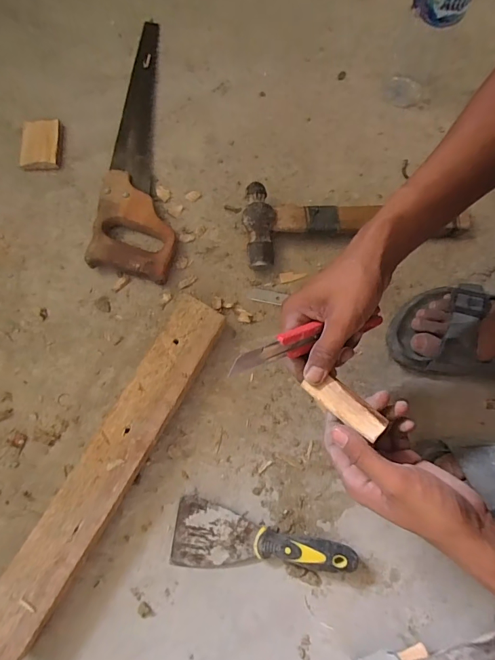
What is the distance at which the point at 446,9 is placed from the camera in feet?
1.458

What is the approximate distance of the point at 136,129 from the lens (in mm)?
553

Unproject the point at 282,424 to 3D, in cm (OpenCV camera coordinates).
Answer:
(4.2, 11.4, 46.2)

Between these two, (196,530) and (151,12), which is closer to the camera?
(196,530)

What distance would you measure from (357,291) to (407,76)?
0.475 meters

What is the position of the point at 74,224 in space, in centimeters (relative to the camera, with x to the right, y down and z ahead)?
(-23.6, -14.4, 52.1)

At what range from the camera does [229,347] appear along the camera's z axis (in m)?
0.481

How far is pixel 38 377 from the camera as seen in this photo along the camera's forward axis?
46.9 cm

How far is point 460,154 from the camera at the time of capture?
1.040ft

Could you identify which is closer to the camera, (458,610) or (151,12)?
(458,610)

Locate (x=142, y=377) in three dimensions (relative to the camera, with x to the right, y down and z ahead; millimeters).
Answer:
(-119, 54, 434)

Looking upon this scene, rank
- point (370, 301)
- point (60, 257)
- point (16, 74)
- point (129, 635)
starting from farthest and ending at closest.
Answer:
1. point (16, 74)
2. point (60, 257)
3. point (129, 635)
4. point (370, 301)

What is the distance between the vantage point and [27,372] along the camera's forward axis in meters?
0.470

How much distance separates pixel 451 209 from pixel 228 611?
46.4 centimetres

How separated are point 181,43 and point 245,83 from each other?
122mm

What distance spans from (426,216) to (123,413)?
36.2 cm

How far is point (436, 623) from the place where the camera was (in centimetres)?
40.9

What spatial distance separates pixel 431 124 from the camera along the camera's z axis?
0.579m

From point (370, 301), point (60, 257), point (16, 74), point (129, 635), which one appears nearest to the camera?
point (370, 301)

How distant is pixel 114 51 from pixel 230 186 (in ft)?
0.934

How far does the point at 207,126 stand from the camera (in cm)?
56.2

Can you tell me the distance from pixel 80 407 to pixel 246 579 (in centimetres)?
27.3

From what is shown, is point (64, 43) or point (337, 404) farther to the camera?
point (64, 43)
